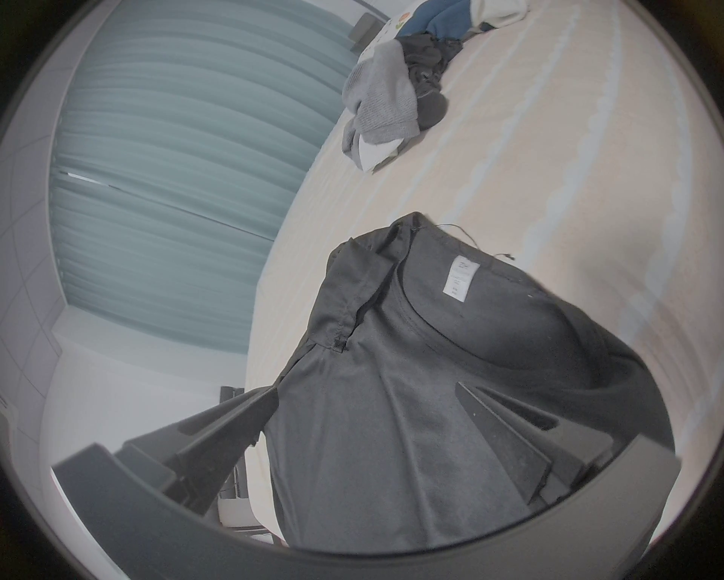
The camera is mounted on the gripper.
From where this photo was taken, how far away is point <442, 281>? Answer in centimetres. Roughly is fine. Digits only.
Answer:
15
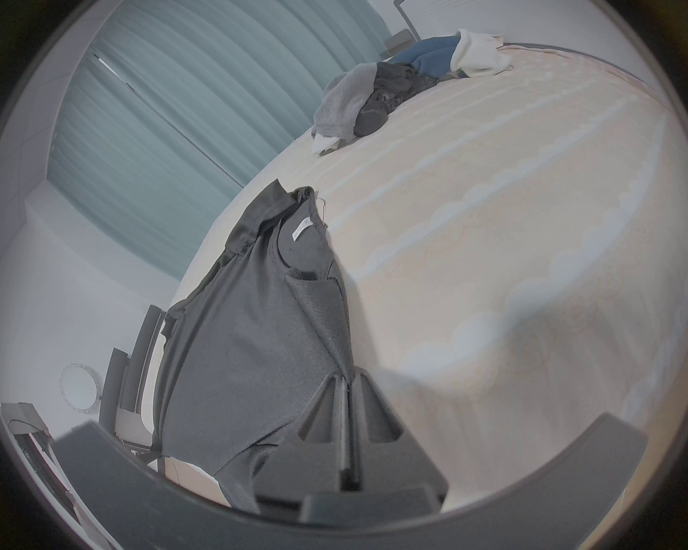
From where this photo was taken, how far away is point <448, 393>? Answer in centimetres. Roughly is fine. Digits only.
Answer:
7
